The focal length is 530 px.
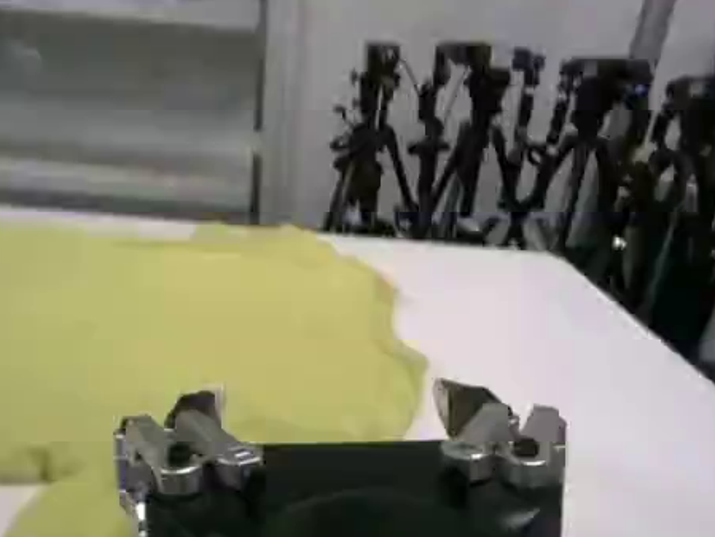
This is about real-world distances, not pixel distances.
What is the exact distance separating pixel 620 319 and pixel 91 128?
3.733 feet

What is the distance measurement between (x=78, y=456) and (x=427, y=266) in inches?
12.71

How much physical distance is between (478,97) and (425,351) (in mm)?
1050

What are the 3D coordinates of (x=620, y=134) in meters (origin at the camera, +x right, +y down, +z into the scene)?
(0.623, -0.317, 1.302)

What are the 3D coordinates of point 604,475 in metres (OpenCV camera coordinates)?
(0.126, 0.106, 0.274)

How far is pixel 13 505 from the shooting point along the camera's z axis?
0.675 feet

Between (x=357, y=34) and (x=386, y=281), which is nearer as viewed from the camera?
(x=386, y=281)

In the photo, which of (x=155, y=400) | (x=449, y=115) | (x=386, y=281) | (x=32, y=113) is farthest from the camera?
(x=449, y=115)

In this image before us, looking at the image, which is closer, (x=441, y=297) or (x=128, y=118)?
(x=441, y=297)

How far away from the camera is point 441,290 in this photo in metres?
0.438

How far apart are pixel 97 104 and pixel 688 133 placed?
1.408 meters

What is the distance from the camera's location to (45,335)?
30.6 centimetres

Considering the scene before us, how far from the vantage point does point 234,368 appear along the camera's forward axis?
305mm

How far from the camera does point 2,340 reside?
29.5 centimetres

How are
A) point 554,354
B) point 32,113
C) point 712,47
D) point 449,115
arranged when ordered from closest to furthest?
point 554,354, point 32,113, point 449,115, point 712,47

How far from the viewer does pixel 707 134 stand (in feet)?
4.052

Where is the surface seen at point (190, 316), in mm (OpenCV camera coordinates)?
(-113, 32, 348)

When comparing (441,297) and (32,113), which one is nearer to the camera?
(441,297)

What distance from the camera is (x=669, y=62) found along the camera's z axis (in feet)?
5.377

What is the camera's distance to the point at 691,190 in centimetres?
127.2

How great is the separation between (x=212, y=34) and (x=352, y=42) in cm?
39.9

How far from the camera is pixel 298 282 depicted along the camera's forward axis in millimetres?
413

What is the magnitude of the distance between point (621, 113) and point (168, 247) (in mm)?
1219
